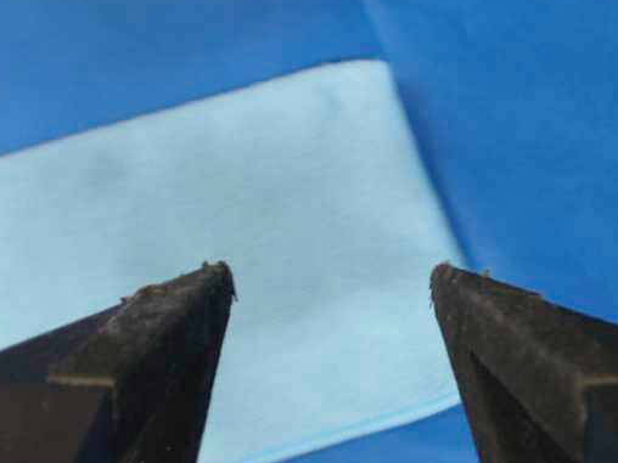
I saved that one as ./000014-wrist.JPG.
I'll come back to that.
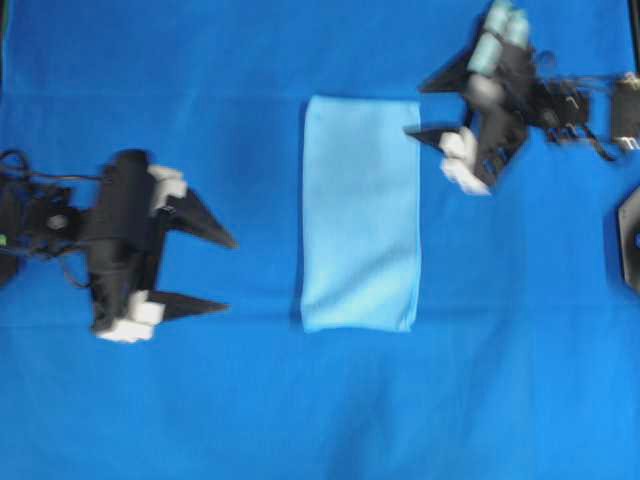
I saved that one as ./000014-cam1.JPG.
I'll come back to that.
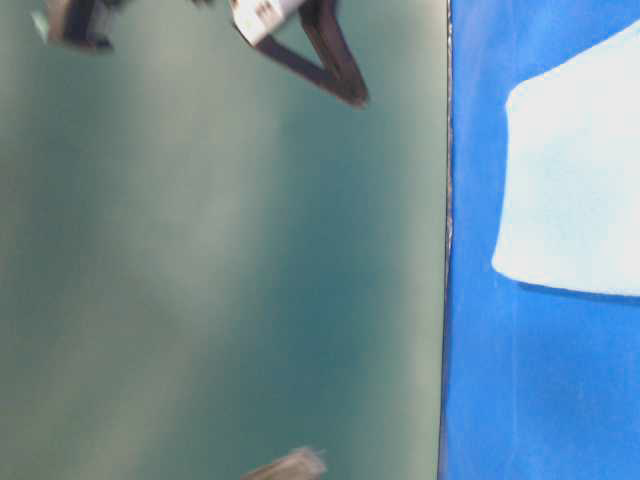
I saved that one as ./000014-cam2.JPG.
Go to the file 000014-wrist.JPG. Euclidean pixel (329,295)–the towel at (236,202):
5.2 cm.
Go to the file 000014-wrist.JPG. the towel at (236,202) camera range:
31.0 cm.
